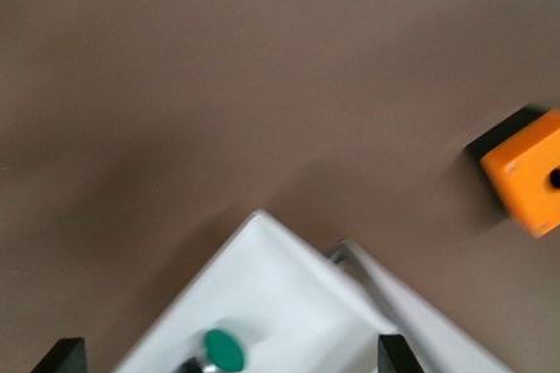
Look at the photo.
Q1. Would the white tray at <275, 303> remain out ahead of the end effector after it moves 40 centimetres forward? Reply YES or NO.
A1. NO.

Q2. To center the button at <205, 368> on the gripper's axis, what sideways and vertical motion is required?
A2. 31 millimetres to the left, then 111 millimetres down.

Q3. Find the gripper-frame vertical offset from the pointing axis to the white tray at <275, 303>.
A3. 80 millimetres down.

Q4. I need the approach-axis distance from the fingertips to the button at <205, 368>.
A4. About 183 millimetres.

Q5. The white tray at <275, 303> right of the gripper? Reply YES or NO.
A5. YES.

